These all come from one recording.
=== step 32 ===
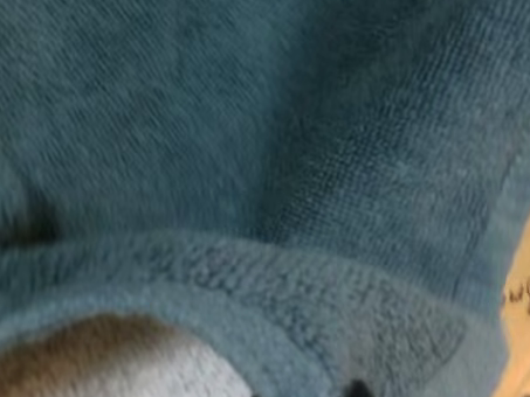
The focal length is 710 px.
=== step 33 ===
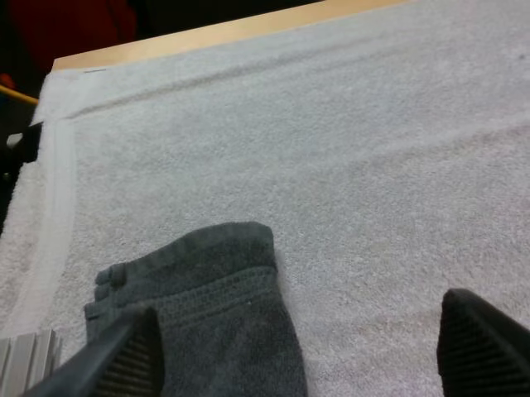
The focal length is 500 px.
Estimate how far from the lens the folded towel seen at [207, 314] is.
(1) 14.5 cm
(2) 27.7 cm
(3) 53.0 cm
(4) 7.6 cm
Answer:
2
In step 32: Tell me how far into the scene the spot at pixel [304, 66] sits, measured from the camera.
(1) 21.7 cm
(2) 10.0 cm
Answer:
1
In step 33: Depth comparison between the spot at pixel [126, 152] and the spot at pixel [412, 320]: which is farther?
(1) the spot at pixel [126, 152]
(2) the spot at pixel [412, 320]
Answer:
1
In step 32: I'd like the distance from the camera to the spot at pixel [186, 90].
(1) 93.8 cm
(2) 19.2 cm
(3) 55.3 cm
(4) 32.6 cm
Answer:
2
